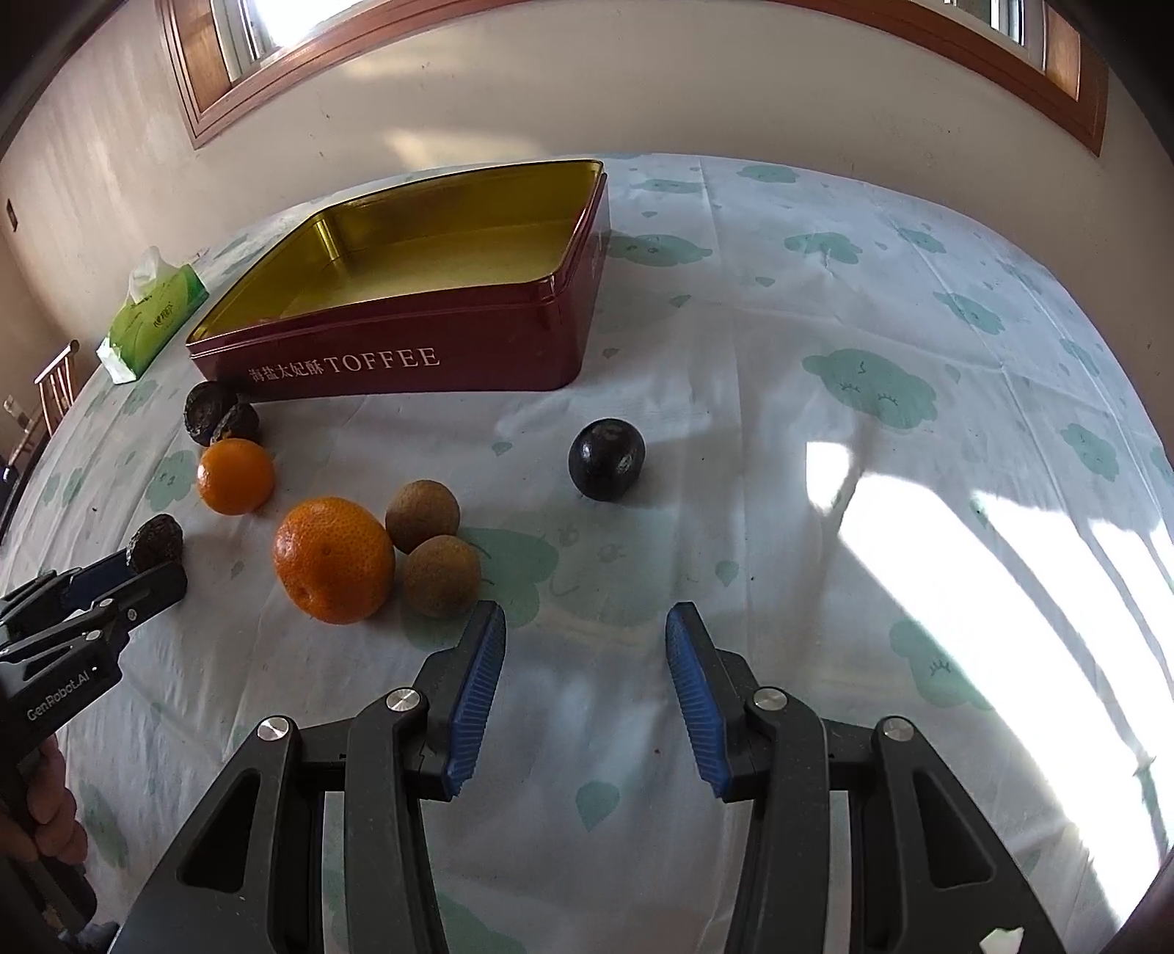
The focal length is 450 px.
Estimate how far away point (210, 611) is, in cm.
13.9
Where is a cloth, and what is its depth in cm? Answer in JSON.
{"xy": [907, 485], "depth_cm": 14.4}
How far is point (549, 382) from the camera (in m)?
0.18
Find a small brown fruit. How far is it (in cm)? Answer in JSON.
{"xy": [442, 571], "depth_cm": 12.1}
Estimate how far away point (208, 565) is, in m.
0.15
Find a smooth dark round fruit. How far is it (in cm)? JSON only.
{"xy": [605, 461], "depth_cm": 14.0}
